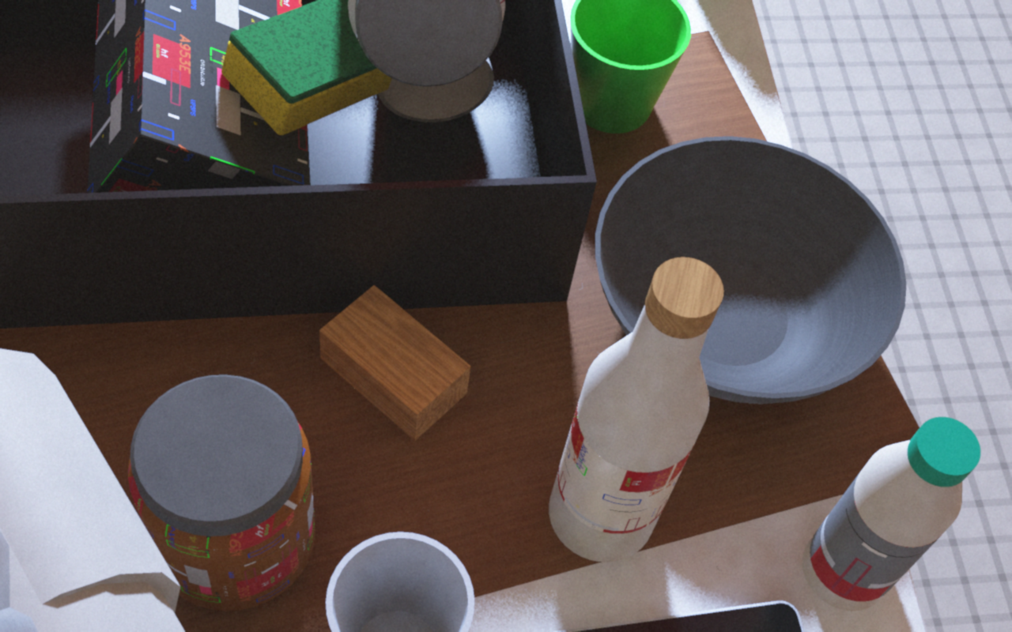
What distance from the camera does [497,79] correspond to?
35.80 inches

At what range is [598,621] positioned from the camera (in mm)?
717

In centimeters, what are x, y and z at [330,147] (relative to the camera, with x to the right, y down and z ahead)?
(-11.4, -10.9, 86.5)

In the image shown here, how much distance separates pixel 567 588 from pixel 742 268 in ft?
0.798

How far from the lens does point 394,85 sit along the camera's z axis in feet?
2.875

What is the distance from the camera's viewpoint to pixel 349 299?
0.792 metres

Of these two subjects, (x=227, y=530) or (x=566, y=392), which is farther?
(x=566, y=392)

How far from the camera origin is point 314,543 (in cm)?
72.5

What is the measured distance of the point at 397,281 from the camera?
782 millimetres

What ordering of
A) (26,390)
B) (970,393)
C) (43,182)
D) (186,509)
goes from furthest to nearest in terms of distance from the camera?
(970,393) > (43,182) > (186,509) > (26,390)

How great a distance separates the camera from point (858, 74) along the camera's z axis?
5.904 feet

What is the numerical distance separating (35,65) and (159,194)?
250 mm

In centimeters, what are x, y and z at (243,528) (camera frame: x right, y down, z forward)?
(-12.1, 9.9, 62.0)

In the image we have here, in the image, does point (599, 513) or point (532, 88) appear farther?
point (532, 88)

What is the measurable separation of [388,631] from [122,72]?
0.348m

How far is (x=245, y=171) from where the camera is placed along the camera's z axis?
2.453 ft

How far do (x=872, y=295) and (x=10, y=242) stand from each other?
49.0cm
